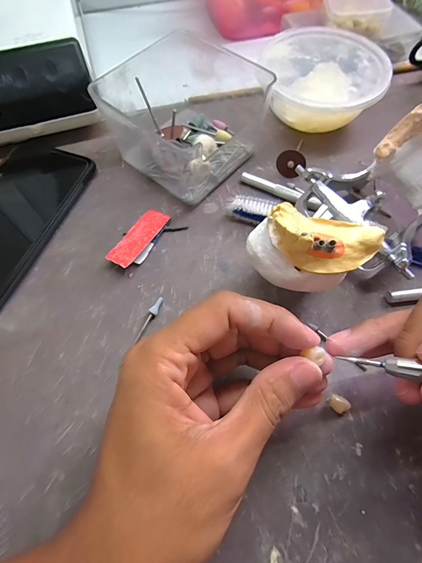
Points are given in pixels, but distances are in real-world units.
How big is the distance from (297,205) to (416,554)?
207 millimetres

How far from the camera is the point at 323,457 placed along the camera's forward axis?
0.555 ft

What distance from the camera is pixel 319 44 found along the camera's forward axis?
0.264 metres

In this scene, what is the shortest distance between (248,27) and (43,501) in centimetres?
44.7

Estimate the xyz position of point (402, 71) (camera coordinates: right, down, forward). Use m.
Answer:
(0.194, -0.213, 0.311)

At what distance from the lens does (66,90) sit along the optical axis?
0.768 feet

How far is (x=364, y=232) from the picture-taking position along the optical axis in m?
0.155

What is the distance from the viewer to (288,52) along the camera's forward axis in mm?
259

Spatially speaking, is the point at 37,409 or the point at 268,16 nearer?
the point at 37,409

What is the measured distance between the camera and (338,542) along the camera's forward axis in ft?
0.504

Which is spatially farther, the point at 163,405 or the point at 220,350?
the point at 220,350

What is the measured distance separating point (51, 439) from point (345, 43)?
0.371 m

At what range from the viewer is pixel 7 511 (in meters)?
0.160

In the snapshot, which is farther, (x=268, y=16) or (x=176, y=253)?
(x=268, y=16)

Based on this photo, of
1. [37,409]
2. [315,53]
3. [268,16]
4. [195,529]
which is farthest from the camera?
[268,16]

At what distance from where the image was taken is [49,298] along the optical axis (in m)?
0.211

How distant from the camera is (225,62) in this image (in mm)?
228

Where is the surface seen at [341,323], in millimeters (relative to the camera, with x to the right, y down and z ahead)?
(86, 28, 201)

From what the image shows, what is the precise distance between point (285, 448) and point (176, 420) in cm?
8.4

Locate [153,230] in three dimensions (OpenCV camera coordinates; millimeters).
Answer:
(-43, -37, 226)

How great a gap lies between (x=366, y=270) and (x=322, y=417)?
96 millimetres

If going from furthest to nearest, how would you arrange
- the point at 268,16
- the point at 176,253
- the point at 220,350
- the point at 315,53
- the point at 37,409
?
the point at 268,16
the point at 315,53
the point at 176,253
the point at 37,409
the point at 220,350

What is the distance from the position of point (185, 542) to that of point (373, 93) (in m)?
0.297
